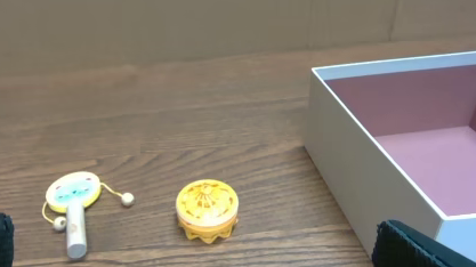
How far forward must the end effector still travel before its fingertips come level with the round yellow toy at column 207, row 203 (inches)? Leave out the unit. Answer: 6.5
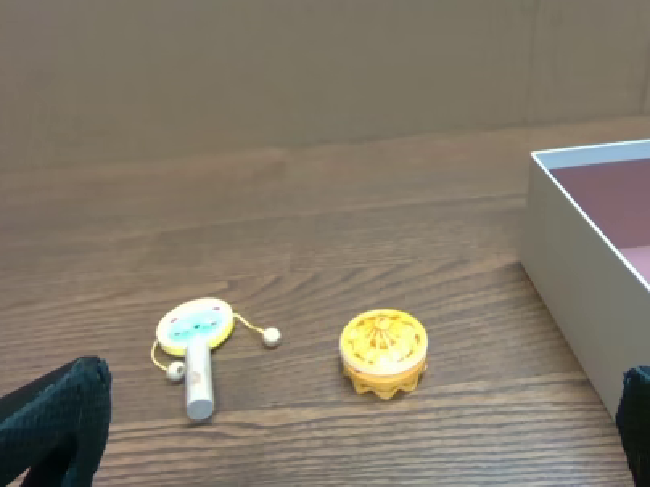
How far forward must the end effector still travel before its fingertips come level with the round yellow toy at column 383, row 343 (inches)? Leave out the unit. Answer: 6.5
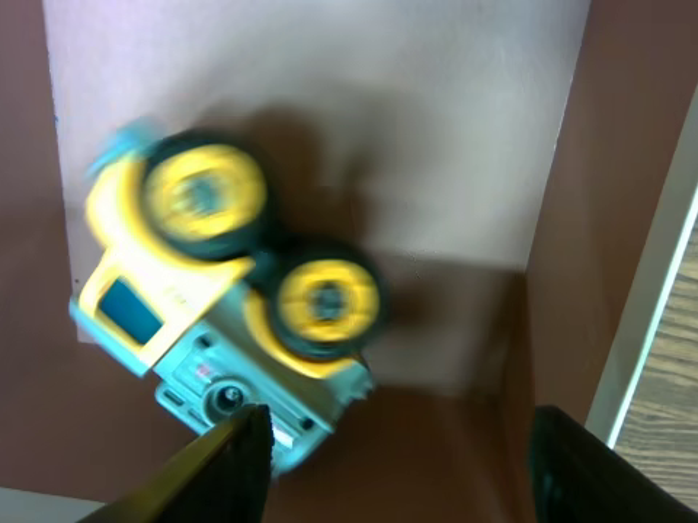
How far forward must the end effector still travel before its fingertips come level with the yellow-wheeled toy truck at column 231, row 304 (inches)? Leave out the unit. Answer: 1.6
